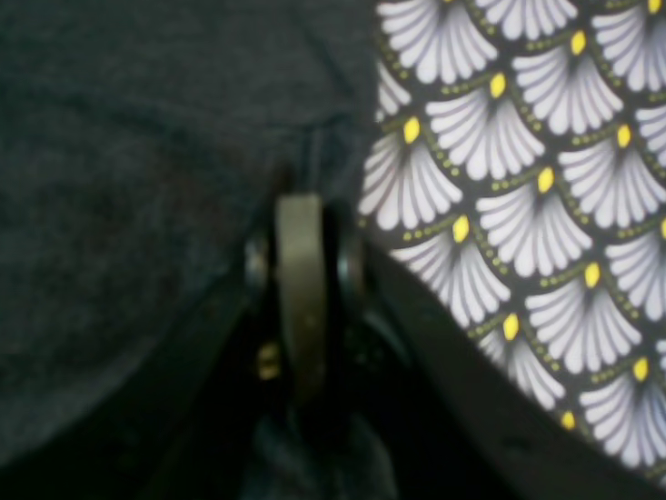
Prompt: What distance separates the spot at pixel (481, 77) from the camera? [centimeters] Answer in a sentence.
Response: The depth of the spot at pixel (481, 77) is 13.4 centimeters.

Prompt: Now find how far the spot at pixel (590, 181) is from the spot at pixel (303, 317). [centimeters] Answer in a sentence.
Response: The spot at pixel (303, 317) and the spot at pixel (590, 181) sit about 9.2 centimeters from each other.

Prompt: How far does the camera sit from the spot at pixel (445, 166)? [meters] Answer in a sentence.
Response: The distance from the camera to the spot at pixel (445, 166) is 0.130 meters.

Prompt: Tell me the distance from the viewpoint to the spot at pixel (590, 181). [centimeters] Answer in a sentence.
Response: Relative to the camera, the spot at pixel (590, 181) sits at a depth of 13.7 centimeters.

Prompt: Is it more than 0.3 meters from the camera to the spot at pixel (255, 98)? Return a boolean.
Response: false

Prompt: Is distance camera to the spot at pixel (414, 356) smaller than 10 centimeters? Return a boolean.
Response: true

